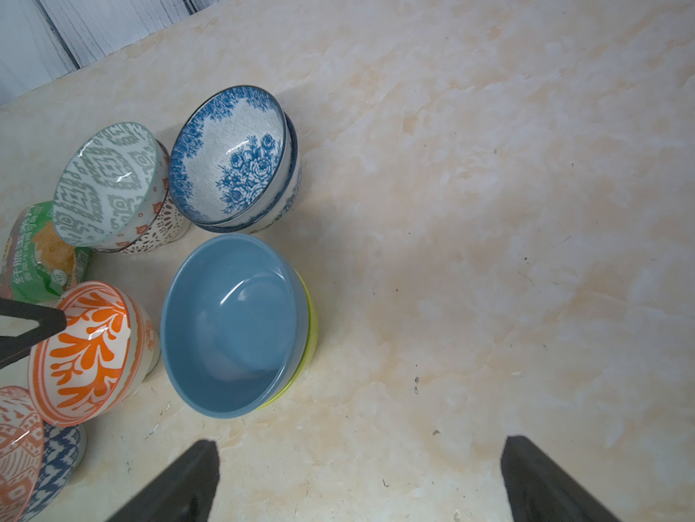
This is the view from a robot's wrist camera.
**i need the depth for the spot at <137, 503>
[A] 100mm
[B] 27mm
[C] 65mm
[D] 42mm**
[C]

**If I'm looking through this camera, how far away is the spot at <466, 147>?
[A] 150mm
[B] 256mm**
[B]

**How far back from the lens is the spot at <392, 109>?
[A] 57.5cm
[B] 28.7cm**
[B]

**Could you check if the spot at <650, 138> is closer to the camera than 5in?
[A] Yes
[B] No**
[B]

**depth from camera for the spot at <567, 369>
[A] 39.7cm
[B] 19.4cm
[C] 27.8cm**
[B]

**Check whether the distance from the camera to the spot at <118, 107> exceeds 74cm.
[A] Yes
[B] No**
[B]

